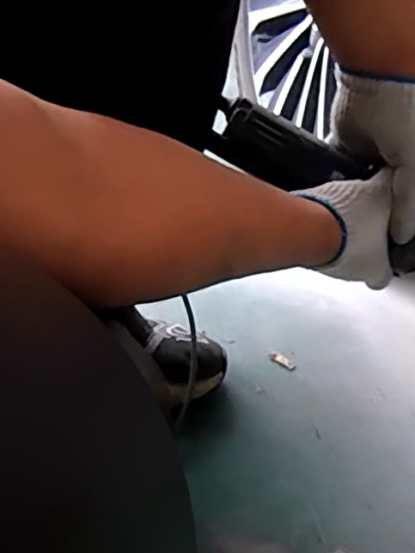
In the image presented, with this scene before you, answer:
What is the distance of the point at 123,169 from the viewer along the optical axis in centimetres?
28.4

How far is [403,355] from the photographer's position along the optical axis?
703 mm

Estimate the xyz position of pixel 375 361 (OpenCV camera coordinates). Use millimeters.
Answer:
(199, 102, 697)

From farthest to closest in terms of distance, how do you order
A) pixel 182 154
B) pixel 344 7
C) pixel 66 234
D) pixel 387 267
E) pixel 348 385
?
pixel 348 385 → pixel 387 267 → pixel 344 7 → pixel 182 154 → pixel 66 234

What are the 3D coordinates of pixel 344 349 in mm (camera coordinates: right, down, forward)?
(166, 89, 714)

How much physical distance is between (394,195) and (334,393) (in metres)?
0.252

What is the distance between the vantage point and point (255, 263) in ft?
1.228

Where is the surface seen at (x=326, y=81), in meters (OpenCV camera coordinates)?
(0.159, -0.260, 0.809)

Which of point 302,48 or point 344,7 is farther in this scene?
point 302,48

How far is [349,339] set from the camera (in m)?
0.728

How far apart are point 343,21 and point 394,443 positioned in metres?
0.394

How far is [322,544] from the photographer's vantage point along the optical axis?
1.613 ft

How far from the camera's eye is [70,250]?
0.801 ft

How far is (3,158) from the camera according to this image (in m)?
0.219

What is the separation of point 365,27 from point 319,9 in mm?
35

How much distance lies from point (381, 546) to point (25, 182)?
434 mm

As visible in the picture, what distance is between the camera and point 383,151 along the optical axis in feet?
1.582

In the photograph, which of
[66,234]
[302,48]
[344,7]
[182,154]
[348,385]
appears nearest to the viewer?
[66,234]

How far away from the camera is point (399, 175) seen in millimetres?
483

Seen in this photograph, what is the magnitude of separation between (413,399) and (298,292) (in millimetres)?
225

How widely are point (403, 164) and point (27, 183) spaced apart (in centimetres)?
34.0

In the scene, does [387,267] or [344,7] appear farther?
[387,267]
